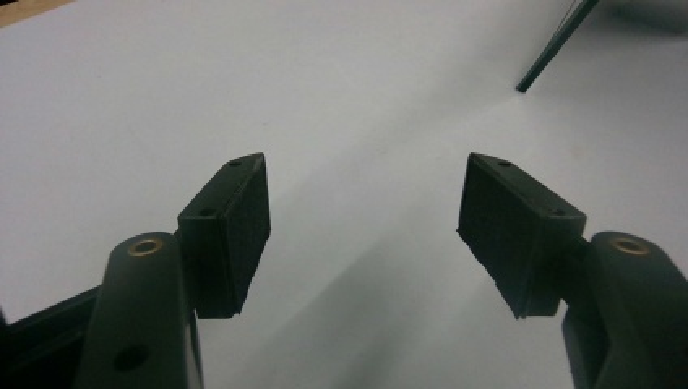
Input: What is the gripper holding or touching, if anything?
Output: The gripper isn't holding anything; its fingers are open with empty space between them.
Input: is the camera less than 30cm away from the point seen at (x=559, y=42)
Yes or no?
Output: Yes.
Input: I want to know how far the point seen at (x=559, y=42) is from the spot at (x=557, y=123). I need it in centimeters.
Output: 5.8cm.
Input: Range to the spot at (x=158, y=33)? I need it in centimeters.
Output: 24.7cm.
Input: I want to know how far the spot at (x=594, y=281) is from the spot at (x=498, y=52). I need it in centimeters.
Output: 19.2cm.
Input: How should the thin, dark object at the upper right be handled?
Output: Grip it gently along its thin, dark edge, since its full shape is out of view.
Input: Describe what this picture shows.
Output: Two dark gripper fingers are open above a plain whitish surface, with part of a thin, dark object at the upper right and a strip of tan at the upper left corner.
